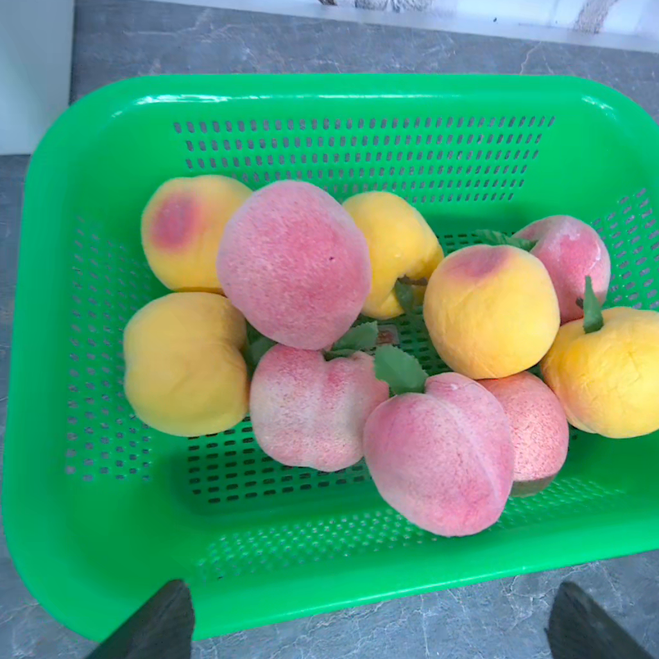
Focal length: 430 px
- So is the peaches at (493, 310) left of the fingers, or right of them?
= right
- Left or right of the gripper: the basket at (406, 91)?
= right
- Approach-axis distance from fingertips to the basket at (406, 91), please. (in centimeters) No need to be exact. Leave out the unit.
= 24
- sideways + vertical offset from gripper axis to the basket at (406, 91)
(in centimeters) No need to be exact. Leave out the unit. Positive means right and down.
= (3, -11)
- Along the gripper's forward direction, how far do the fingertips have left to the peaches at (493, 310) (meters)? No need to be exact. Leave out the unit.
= 0.16
